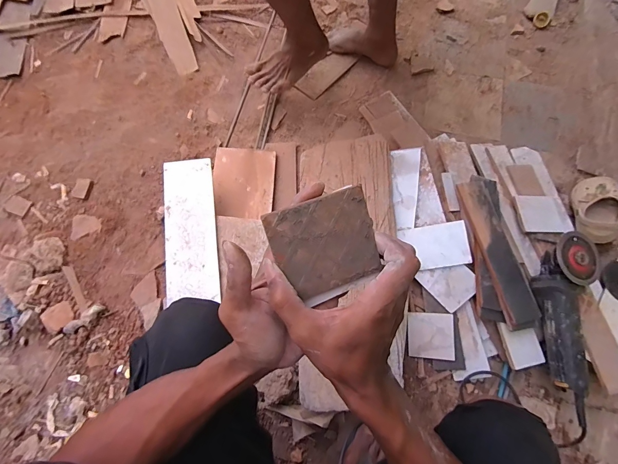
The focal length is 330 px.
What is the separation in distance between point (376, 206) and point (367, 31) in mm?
480

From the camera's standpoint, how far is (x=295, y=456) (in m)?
0.618

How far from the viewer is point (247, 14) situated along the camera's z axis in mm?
943

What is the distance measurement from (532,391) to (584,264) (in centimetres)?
28.0

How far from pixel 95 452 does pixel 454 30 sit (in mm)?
1188

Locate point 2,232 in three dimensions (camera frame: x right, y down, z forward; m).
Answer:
(-0.736, 0.001, 0.780)

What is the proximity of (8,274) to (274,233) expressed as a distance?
2.571ft

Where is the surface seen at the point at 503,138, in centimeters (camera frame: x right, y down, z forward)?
(49.7, -23.9, 83.2)

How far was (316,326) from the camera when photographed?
261 mm

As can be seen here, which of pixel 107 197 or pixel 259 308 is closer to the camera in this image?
pixel 259 308

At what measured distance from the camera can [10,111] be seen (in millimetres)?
857

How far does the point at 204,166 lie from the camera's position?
68.7cm

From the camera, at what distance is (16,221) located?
78.2 cm

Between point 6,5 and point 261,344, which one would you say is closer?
point 261,344

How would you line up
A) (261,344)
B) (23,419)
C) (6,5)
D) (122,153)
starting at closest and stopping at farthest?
(261,344) < (23,419) < (122,153) < (6,5)

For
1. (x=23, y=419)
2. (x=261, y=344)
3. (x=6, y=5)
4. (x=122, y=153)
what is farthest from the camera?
(x=6, y=5)

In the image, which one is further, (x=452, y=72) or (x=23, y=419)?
(x=452, y=72)

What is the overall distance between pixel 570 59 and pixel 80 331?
55.37 inches

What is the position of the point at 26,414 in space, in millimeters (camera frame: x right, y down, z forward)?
(-570, 368, 657)

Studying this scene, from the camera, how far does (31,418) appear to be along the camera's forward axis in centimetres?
65.4

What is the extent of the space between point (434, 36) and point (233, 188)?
72.9 centimetres

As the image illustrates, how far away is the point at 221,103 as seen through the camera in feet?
2.844

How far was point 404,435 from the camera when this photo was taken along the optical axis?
26.8 centimetres
